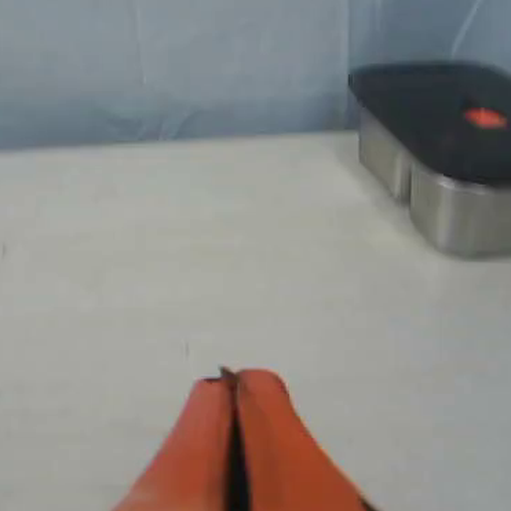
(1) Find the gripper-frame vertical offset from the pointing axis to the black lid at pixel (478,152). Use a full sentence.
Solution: The up/down move of the end effector in its own frame that lines it up with the black lid at pixel (478,152) is 3.6 centimetres down.
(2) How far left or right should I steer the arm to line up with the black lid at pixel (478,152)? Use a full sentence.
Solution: Seen from the wrist camera, the black lid at pixel (478,152) is offset from the fingertips by 18.3 centimetres right.
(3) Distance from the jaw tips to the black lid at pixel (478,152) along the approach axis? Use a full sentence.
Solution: The black lid at pixel (478,152) lies ahead of the gripper tips, along the gripper axis, by 38.8 centimetres.
